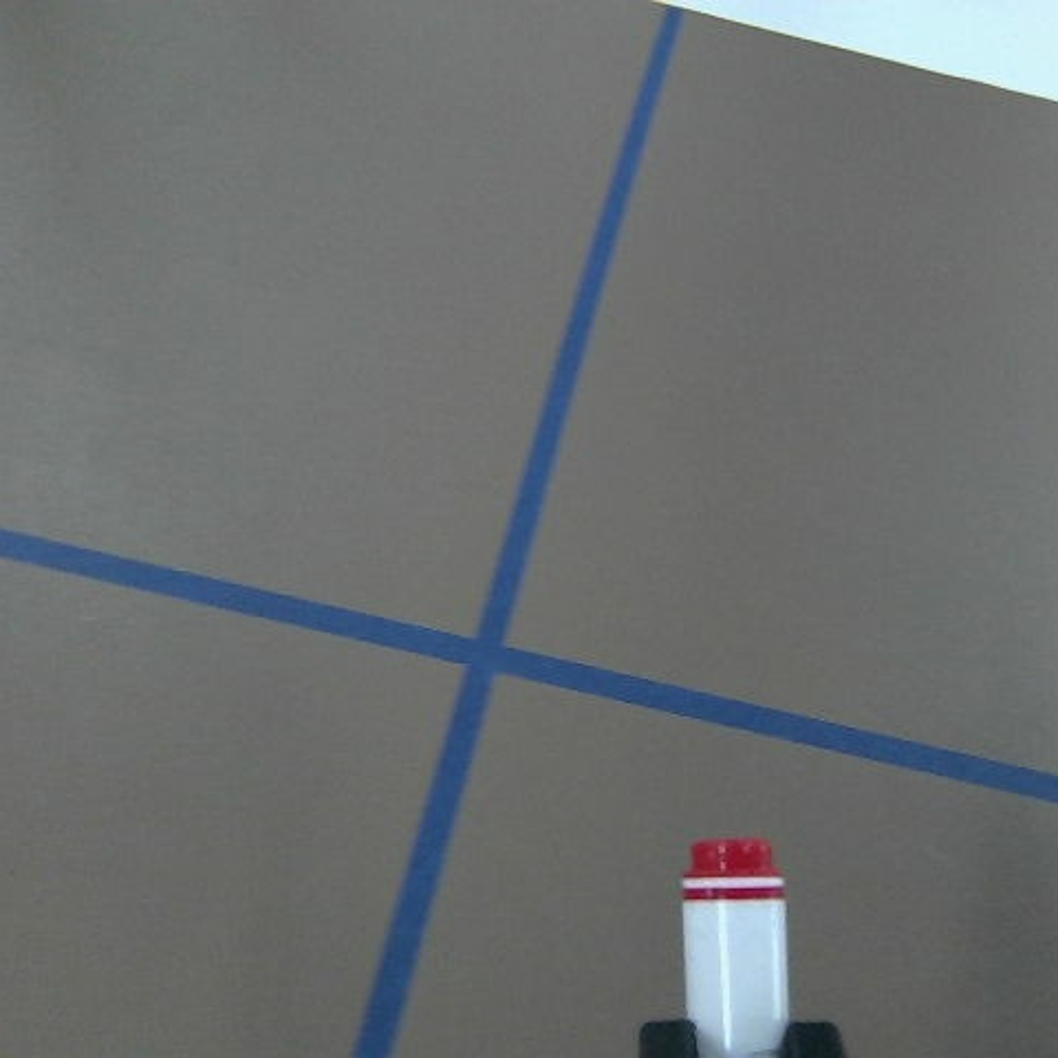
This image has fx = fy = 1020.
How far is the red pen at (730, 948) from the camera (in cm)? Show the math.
Physical size ≈ 1.6 cm
Endpoints: (683, 950), (786, 946)
Apparent size = √((786 - 683)² + (950 - 946)²) = 103 px
Depth = focal length · physical size / apparent size = 1020 · 1.6 / 103 = 15.8 cm
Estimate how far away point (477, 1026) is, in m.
0.300
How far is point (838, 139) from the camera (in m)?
0.565
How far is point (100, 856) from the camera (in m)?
0.311
